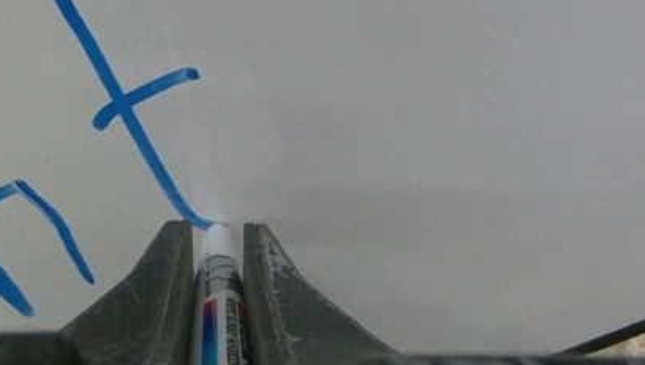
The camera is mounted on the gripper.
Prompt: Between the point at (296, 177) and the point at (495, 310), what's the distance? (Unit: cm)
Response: 8.7 cm

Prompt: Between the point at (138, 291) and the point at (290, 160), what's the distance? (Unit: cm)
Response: 8.4 cm

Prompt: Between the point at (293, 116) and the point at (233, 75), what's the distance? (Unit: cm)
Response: 1.9 cm

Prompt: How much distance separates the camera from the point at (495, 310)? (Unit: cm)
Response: 23.1 cm

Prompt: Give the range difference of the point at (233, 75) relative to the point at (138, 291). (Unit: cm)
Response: 6.3 cm

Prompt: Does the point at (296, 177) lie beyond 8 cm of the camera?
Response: yes

